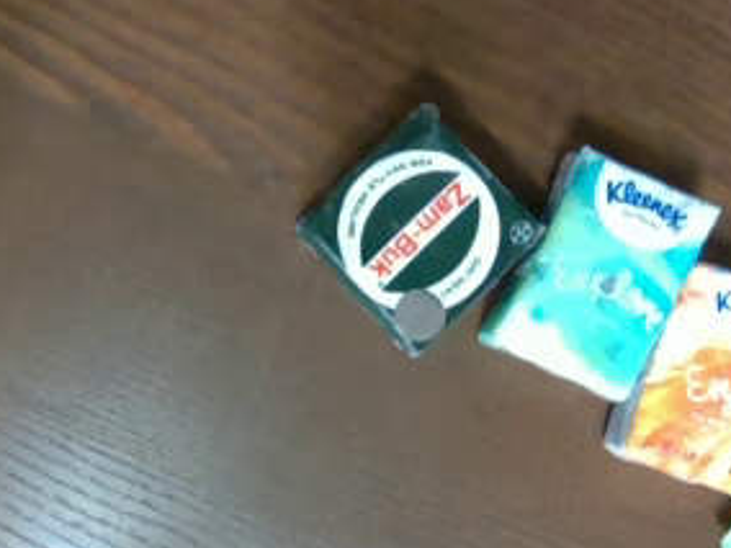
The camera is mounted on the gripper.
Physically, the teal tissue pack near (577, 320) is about 7 cm in length.
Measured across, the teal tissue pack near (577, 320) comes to 5 cm.
